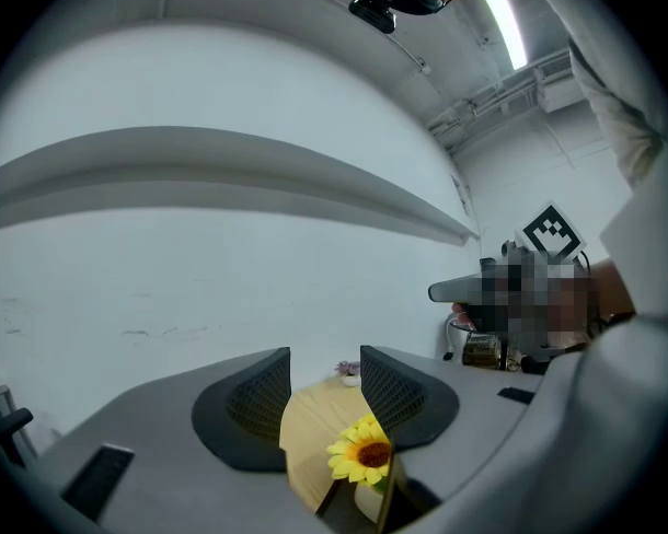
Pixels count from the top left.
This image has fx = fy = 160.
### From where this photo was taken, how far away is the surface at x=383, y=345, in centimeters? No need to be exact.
around 71 cm

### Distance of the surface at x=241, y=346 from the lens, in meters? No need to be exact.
around 0.40 m

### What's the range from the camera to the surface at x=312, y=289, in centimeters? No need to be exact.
around 56 cm

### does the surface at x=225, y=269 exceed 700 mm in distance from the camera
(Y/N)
N

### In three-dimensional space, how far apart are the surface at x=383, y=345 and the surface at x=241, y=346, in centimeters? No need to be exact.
around 60 cm

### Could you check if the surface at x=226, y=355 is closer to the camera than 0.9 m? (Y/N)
Y

